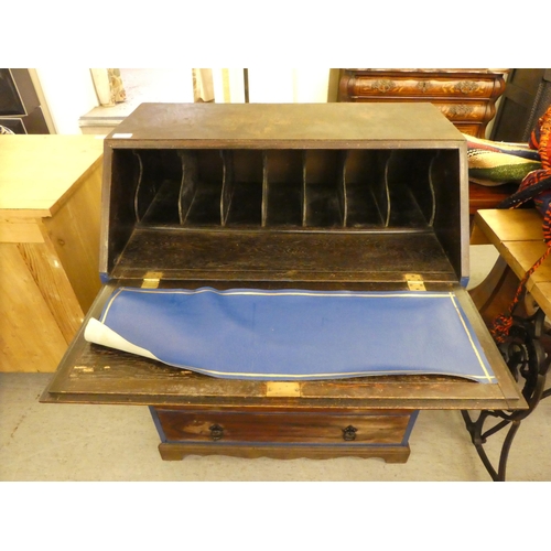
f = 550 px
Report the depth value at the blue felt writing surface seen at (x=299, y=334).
1.11 metres
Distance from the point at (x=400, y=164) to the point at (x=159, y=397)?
0.85 metres
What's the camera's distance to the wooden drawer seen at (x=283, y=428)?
1.36 metres
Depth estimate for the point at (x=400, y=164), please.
1.42 metres
